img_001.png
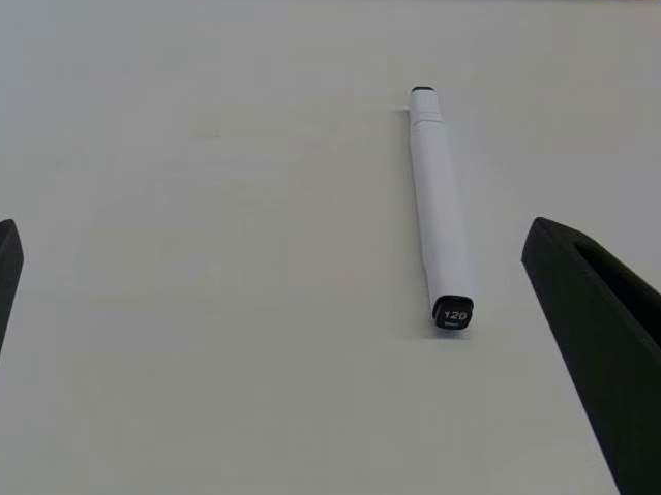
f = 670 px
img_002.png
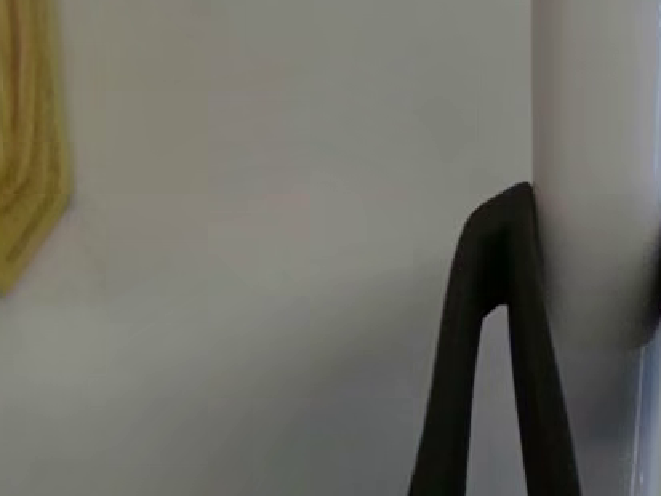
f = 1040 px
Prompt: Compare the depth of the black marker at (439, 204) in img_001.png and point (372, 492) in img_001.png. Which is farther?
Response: the black marker at (439, 204) in img_001.png

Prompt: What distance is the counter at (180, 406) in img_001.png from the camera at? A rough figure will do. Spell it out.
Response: eight inches

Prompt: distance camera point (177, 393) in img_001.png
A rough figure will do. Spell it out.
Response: eight inches

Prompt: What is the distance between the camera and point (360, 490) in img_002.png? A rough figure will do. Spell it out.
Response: six inches

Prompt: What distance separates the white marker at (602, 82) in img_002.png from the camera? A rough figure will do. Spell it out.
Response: four inches

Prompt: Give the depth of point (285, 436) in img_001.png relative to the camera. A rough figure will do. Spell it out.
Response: eight inches

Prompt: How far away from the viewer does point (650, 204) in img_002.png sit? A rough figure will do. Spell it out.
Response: four inches

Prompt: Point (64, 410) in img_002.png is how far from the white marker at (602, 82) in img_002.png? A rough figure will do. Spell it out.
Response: four inches

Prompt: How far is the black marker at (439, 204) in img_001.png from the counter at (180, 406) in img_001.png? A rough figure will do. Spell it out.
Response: six inches

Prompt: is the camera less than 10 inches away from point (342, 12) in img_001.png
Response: no

